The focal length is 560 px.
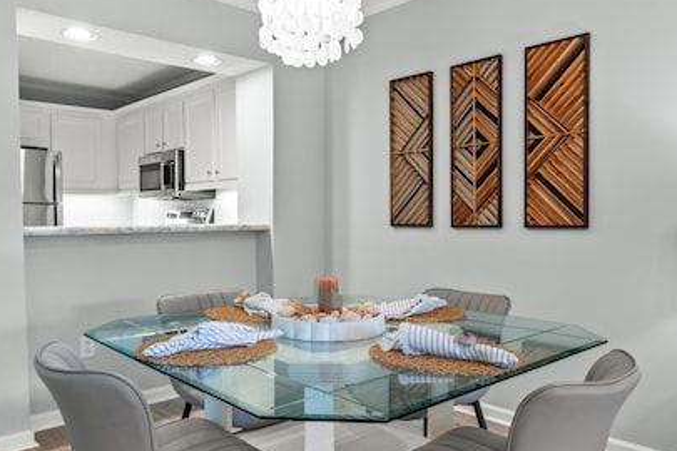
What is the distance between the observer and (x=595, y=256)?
8.81 feet

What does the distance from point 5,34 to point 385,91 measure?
6.89ft

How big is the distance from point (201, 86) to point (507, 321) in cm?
316

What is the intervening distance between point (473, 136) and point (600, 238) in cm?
81

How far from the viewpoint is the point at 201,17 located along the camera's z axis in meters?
3.15

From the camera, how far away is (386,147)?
350cm

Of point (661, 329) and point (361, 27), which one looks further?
point (361, 27)

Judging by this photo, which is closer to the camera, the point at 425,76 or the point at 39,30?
the point at 39,30

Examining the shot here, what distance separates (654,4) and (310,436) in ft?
7.58

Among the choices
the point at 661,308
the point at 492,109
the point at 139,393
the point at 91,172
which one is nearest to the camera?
the point at 139,393

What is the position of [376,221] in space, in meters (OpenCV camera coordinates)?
(0.24, -0.03, 3.58)

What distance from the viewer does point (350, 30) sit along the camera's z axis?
6.28 feet

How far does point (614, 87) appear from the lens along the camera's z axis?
2582 millimetres

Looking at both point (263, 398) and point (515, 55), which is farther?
point (515, 55)

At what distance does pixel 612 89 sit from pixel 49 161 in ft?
12.7

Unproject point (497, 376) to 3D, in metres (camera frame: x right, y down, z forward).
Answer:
(0.38, 0.36, 1.40)

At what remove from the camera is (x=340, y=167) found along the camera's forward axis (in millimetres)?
3765

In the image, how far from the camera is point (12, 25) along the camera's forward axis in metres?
2.46

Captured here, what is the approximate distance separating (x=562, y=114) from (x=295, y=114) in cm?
166

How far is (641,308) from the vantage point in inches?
101

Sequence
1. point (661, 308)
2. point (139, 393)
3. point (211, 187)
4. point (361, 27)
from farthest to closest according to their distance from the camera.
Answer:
point (211, 187) → point (361, 27) → point (661, 308) → point (139, 393)

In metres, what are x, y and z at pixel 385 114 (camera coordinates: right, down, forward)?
(0.29, -0.70, 3.50)

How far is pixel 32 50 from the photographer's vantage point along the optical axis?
3.92 meters
